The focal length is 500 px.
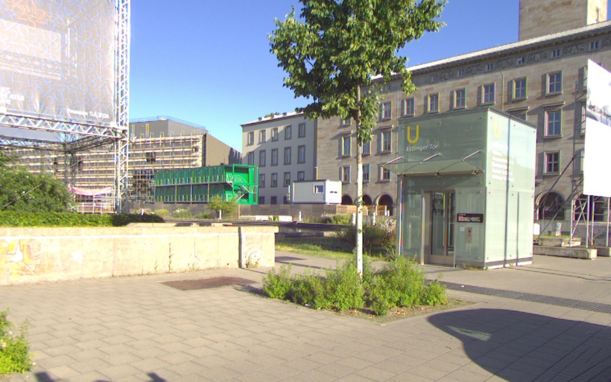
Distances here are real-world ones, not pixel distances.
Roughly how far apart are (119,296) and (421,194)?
10.1m

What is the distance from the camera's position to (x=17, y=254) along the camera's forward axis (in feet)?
26.1

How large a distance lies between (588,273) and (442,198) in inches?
171

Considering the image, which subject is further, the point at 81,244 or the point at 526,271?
the point at 526,271

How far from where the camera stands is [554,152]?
59.0 metres

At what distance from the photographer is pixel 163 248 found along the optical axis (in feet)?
32.6

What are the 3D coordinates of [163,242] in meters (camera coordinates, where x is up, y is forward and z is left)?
(-1.00, 9.94, 2.90)

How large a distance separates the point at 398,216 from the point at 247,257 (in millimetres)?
5765

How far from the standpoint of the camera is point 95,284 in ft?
26.6

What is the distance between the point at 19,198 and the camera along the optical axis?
14.3 m

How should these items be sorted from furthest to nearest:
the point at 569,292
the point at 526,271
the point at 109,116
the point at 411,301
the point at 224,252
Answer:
the point at 109,116, the point at 526,271, the point at 224,252, the point at 569,292, the point at 411,301

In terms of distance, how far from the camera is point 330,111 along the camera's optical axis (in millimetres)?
8293

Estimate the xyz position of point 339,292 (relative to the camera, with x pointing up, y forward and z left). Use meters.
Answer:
(-1.43, 7.21, -0.49)

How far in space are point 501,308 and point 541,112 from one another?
5456 centimetres

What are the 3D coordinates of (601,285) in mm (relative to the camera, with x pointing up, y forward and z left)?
(-1882, 10584, -6055)

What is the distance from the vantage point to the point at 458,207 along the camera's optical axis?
1421cm

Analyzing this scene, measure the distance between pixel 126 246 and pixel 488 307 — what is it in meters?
6.50

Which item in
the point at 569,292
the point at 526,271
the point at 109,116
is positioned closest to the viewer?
the point at 569,292

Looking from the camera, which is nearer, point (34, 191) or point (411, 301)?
point (411, 301)

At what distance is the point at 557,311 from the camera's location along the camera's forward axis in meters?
7.68

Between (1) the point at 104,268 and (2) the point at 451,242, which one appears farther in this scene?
(2) the point at 451,242

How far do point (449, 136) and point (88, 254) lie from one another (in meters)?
10.2

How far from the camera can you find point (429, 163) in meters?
14.3
